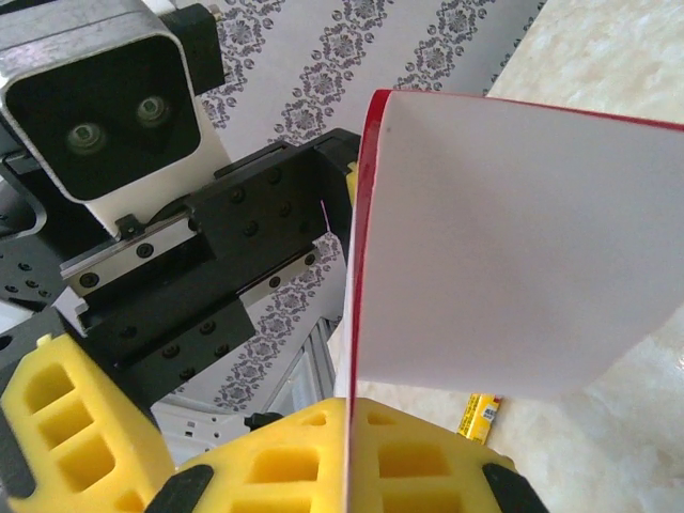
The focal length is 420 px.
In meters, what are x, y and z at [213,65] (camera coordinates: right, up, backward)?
(-0.038, 0.057, -0.122)

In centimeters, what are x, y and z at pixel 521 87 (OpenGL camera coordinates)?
(23.2, 22.6, -54.2)

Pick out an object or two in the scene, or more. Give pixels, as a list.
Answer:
- sheet (503,246)

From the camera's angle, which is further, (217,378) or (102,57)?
(217,378)

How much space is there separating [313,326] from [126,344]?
2.201 feet

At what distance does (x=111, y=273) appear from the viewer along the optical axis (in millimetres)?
144

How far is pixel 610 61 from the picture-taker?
42.3 cm

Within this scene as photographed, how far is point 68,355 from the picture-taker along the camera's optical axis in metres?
0.112

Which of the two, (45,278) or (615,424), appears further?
(615,424)

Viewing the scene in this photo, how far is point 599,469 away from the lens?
28.6 cm

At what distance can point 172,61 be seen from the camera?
10.8cm

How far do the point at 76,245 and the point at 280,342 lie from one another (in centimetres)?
62.7

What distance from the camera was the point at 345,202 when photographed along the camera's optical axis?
0.533 feet

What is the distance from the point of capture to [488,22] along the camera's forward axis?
0.639m

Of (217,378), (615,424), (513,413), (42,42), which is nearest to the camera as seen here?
(42,42)

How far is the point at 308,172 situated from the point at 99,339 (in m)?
0.097

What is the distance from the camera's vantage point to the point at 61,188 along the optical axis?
0.113m

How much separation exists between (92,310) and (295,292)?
63.1 cm
